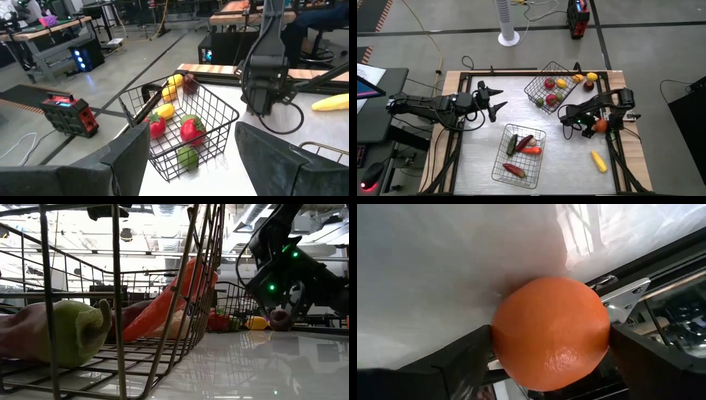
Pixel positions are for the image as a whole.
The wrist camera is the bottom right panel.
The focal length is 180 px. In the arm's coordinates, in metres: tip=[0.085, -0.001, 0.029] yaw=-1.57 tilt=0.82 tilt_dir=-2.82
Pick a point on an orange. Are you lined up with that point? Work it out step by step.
Orange: pixel (551, 332)
Going straight down, the gripper lands at: (529, 278)
Gap right in the image ~ -0.003 m
Gap up in the image ~ 0.021 m, after correcting for the viewing angle (in raw pixels, the point is below the landing spot)
Image right, in the arm's axes = (cos(yaw), sin(yaw)) = (cos(-1.57), sin(-1.57)) = (0.001, -1.000)
Image up, in the arm's axes = (-sin(yaw), cos(yaw)) = (1.000, 0.001)
Move = gap right * image right + gap up * image up = -0.003 * (0.001, -1.000) + 0.021 * (1.000, 0.001) = (0.021, 0.003) m
New position = tip + move = (0.085, -0.001) + (0.021, 0.003) = (0.106, 0.002) m
Length of the move = sqrt(0.021**2 + 0.003**2) = 0.021 m
Lined up (within 0.02 m)? 0.021 >= 0.02, so no
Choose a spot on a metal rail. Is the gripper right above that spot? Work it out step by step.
Metal rail: pixel (625, 299)
Going straight down, the gripper lands at: (529, 278)
Gap right in the image ~ 0.089 m
Gap up in the image ~ -0.046 m
Image right, in the arm's axes = (cos(yaw), sin(yaw)) = (cos(-1.57), sin(-1.57)) = (0.001, -1.000)
Image up, in the arm's axes = (-sin(yaw), cos(yaw)) = (1.000, 0.001)
Move = gap right * image right + gap up * image up = 0.089 * (0.001, -1.000) + (-0.046) * (1.000, 0.001) = (-0.046, -0.089) m
New position = tip + move = (0.085, -0.001) + (-0.046, -0.089) = (0.039, -0.090) m
Length of the move = sqrt((-0.046)**2 + (-0.089)**2) = 0.100 m
Lined up (within 0.02 m)? 0.100 >= 0.02, so no
